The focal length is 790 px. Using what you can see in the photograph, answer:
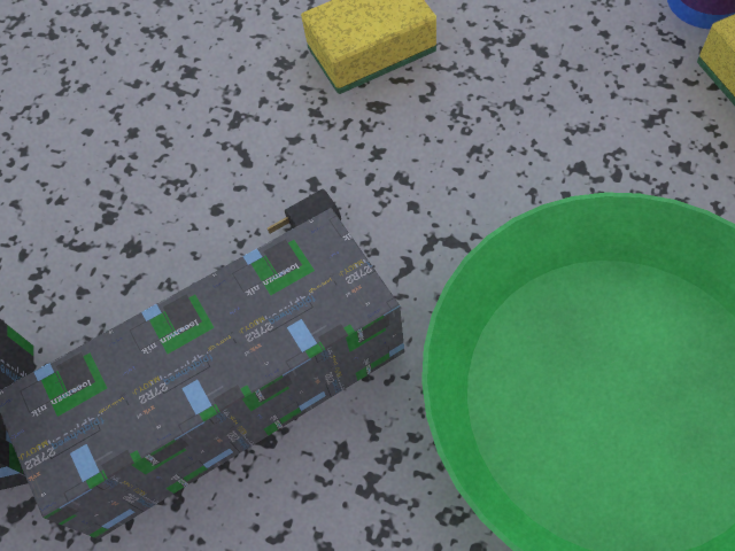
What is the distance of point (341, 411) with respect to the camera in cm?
48.7

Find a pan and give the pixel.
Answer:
(642, 385)

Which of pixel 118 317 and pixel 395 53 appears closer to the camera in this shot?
pixel 118 317

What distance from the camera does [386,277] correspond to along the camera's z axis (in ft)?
1.73

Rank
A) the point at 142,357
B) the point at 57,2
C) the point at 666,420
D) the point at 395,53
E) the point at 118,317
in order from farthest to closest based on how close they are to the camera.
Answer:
the point at 57,2
the point at 395,53
the point at 118,317
the point at 666,420
the point at 142,357

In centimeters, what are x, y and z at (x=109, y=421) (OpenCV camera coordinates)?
(-13.4, 7.6, 41.8)

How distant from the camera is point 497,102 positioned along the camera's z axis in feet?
1.92

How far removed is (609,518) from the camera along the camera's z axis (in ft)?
1.45

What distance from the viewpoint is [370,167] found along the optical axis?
0.57 metres

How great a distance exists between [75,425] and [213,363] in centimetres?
7.6

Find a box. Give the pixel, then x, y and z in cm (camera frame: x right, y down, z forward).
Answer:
(200, 377), at (-8.9, 5.4, 42.5)

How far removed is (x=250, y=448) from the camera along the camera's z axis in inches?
18.97

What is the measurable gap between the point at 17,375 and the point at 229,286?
0.493 ft

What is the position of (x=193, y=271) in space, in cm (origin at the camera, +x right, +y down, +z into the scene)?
(-11.7, -0.3, 54.0)

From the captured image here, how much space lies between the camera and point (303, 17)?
588 mm

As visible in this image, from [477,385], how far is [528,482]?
0.07 metres

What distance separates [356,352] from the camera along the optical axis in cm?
45.6

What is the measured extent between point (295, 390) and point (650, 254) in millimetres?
244

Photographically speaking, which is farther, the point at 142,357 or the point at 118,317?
the point at 118,317
